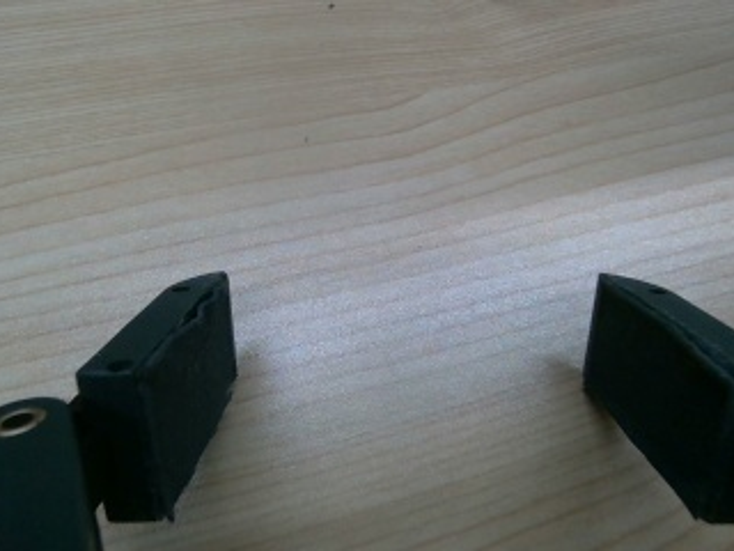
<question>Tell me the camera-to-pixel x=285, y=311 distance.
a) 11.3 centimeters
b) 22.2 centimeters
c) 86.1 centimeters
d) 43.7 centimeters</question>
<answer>a) 11.3 centimeters</answer>
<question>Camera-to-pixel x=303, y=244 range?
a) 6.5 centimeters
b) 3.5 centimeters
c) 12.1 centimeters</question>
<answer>c) 12.1 centimeters</answer>
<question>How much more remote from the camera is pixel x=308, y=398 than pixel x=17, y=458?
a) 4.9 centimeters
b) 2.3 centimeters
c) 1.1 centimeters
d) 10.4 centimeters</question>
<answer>a) 4.9 centimeters</answer>
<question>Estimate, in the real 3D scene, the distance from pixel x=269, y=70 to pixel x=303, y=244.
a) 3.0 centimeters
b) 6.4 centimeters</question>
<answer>b) 6.4 centimeters</answer>
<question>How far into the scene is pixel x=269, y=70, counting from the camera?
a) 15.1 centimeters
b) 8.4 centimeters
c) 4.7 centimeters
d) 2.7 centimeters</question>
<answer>a) 15.1 centimeters</answer>
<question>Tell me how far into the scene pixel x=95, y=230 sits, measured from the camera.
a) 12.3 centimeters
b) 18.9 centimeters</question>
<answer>a) 12.3 centimeters</answer>
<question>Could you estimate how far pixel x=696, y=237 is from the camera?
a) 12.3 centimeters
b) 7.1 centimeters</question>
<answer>a) 12.3 centimeters</answer>
